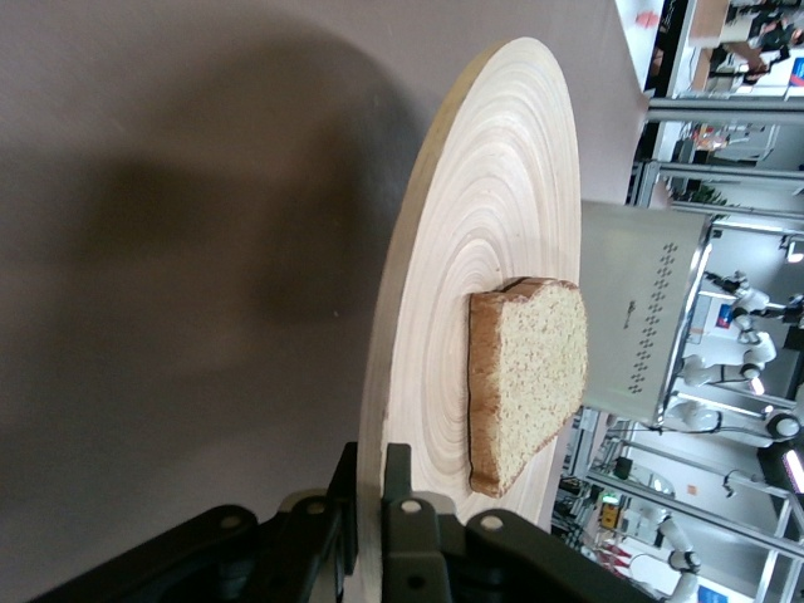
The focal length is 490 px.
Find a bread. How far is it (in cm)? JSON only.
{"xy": [529, 361], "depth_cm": 26.8}
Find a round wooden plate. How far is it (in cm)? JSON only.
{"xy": [490, 216], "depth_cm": 24.1}
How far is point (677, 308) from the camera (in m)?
0.51
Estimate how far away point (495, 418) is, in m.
0.24
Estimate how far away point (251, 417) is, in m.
0.23
